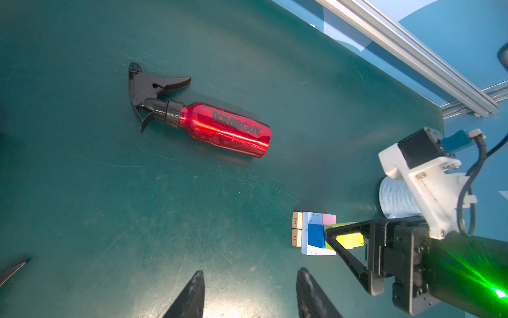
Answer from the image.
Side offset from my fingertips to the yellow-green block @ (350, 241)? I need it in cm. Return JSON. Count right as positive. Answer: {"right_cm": 13}
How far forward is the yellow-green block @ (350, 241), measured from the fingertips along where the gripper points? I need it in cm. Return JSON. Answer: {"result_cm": 11}
